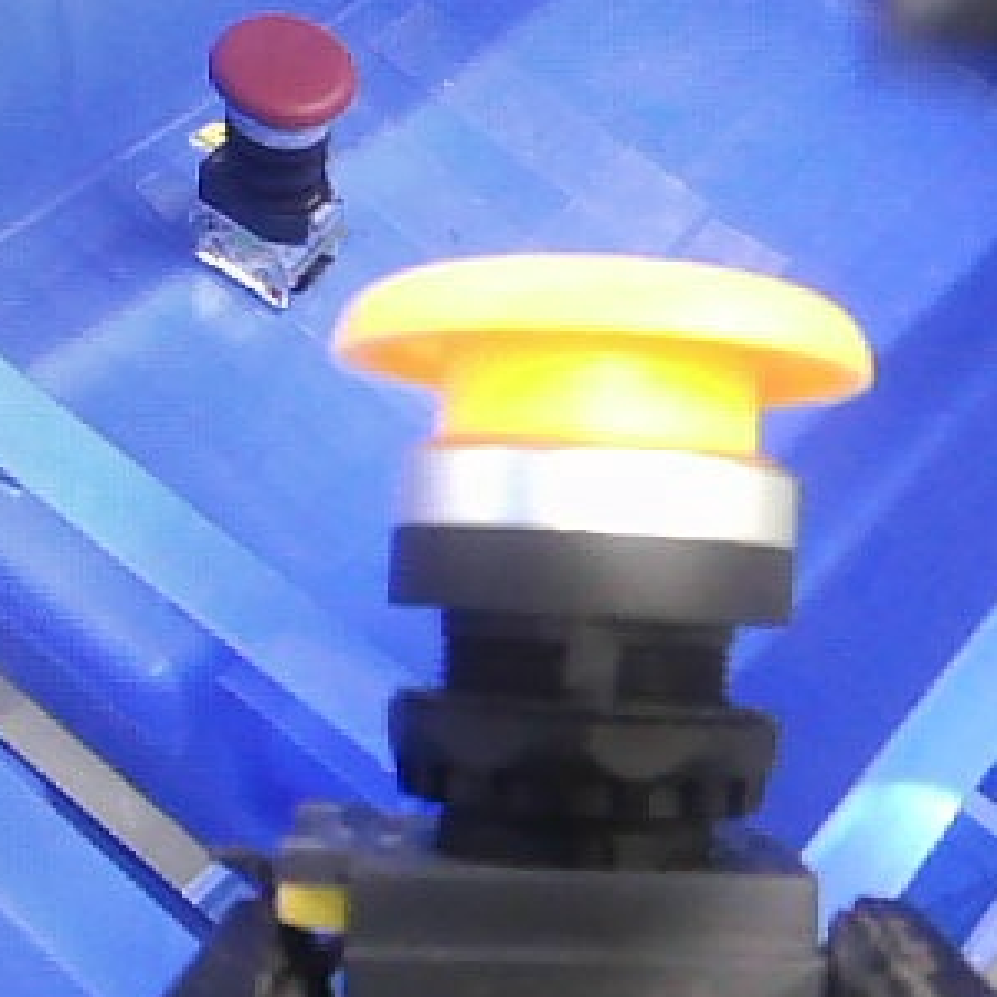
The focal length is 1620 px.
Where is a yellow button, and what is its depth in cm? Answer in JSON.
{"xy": [650, 352], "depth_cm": 11.1}
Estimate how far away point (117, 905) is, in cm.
22.6
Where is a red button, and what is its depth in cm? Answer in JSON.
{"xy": [276, 67], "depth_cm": 43.2}
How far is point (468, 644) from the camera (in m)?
0.115
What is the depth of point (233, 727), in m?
0.276
